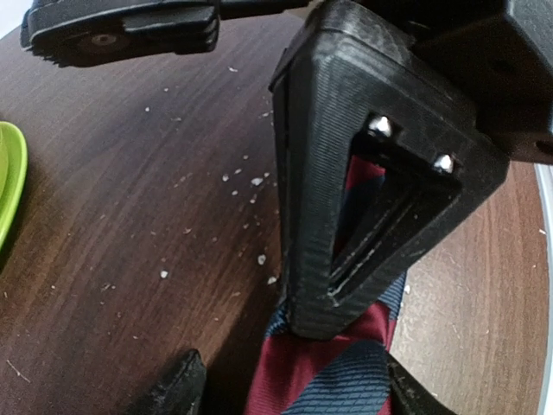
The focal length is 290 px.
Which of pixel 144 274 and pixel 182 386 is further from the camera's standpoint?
pixel 144 274

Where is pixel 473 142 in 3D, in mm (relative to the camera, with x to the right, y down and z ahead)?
(47, -19, 61)

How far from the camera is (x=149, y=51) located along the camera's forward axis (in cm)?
6.6

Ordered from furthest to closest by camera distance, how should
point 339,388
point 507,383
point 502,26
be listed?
1. point 507,383
2. point 339,388
3. point 502,26

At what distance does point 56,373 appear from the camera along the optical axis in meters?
0.08

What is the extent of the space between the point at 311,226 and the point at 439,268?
91 millimetres

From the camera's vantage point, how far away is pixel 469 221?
141 millimetres

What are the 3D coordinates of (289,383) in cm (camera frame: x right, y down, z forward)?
(0.2, 5.0, 7.8)

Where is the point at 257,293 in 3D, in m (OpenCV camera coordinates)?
(-0.011, 0.031, 0.113)

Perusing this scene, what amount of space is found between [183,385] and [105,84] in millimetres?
207

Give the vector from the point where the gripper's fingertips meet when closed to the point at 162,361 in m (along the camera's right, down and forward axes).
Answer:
(-0.047, 0.003, 0.002)

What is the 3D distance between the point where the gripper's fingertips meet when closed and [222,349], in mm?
26

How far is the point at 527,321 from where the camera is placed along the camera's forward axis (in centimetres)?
11.3

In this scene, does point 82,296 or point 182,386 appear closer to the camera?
point 182,386

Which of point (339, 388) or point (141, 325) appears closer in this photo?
point (339, 388)

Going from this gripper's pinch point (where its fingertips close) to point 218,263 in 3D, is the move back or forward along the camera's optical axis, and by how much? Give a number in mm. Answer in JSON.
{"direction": "forward", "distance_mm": 25}

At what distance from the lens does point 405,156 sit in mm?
66

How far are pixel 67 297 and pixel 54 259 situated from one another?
0.02 meters

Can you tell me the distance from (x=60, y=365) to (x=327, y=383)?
10.8 cm

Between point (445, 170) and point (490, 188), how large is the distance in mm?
18

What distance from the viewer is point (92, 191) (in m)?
0.13

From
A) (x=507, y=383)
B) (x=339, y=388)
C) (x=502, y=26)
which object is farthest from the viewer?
(x=507, y=383)

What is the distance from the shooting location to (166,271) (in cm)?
11.4

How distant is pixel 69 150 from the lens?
0.14 meters

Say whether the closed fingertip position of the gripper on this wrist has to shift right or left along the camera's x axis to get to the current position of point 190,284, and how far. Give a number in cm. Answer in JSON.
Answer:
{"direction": "left", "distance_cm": 3.9}

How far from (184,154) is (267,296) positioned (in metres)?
0.09

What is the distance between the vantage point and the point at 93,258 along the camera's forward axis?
11.2 cm
